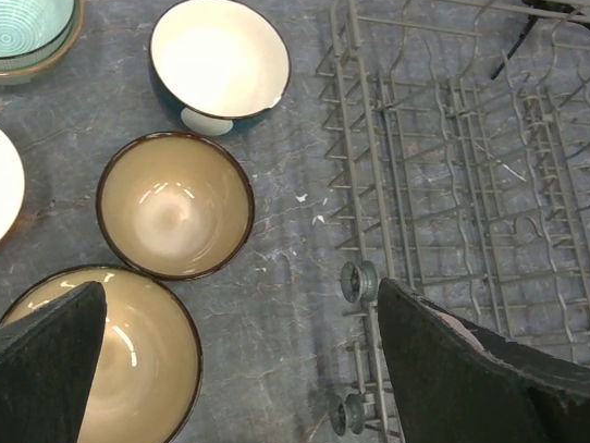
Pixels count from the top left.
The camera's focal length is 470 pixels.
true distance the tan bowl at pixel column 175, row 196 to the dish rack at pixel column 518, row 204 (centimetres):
35
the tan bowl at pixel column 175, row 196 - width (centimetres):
11
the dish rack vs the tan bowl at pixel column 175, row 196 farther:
dish rack
